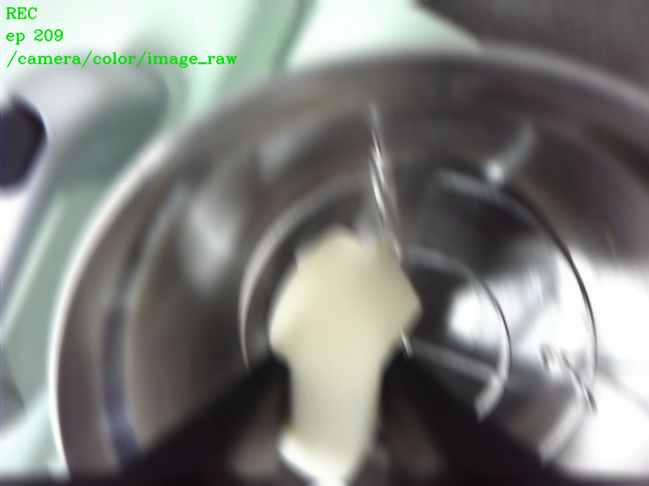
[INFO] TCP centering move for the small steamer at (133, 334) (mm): left: 53; up: 6
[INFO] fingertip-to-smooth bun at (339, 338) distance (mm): 23
